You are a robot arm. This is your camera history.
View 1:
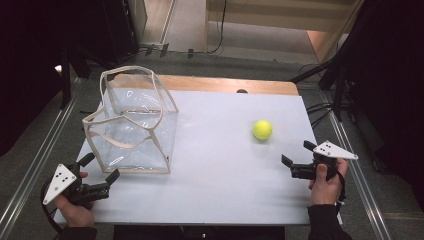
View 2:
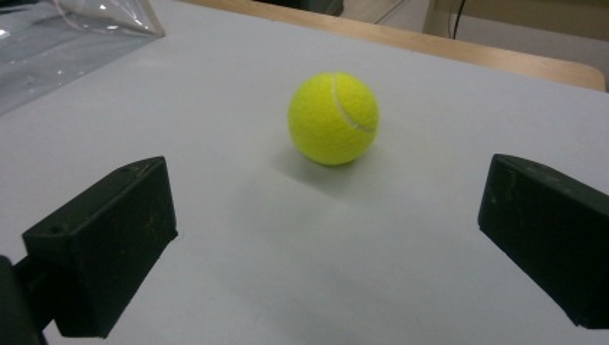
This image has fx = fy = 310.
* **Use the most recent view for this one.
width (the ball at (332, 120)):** 62 mm.
